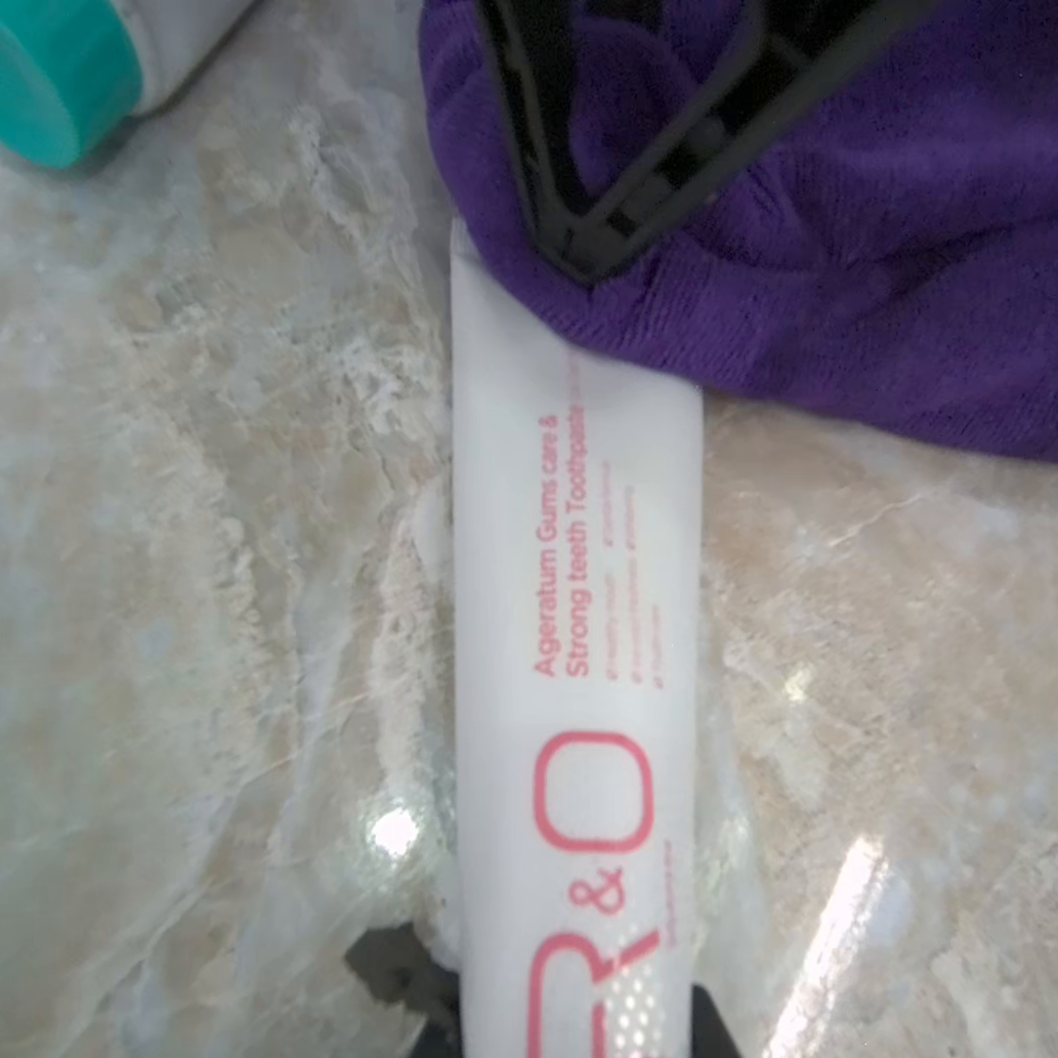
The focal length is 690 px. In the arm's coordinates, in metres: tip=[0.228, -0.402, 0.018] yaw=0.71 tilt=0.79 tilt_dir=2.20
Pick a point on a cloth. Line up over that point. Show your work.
Cloth: pixel (937, 265)
Where the gripper would land: (580, 1006)
Error right in the image ≈ 0.064 m
Error up in the image ≈ 0.113 m
Image right, in the arm's axes = (cos(yaw), sin(yaw)) = (cos(0.71), sin(0.71)) = (0.758, 0.652)
Image up, in the arm's axes = (-sin(yaw), cos(yaw)) = (-0.652, 0.758)
Move = error right * image right + error up * image up = 0.064 * (0.758, 0.652) + 0.113 * (-0.652, 0.758) = (-0.025, 0.127) m
New position = tip + move = (0.228, -0.402) + (-0.025, 0.127) = (0.203, -0.275) m
Length of the move = sqrt((-0.025)^2 + 0.127^2) = 0.129 m
Lined up before moving (within 0.02 m)? 0.129 >= 0.02, so no
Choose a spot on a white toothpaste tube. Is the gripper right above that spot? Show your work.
White toothpaste tube: pixel (574, 638)
Where the gripper would land: (580, 1006)
Error right in the image ≈ -0.002 m
Error up in the image ≈ 0.044 m
Image right, in the arm's axes = (cos(yaw), sin(yaw)) = (cos(0.71), sin(0.71)) = (0.758, 0.652)
Image up, in the arm's axes = (-sin(yaw), cos(yaw)) = (-0.652, 0.758)
Move = error right * image right + error up * image up = -0.002 * (0.758, 0.652) + 0.044 * (-0.652, 0.758) = (-0.030, 0.032) m
New position = tip + move = (0.228, -0.402) + (-0.030, 0.032) = (0.198, -0.370) m
Length of the move = sqrt((-0.030)^2 + 0.032^2) = 0.044 m
Lined up (within 0.02 m)? 0.044 >= 0.02, so no
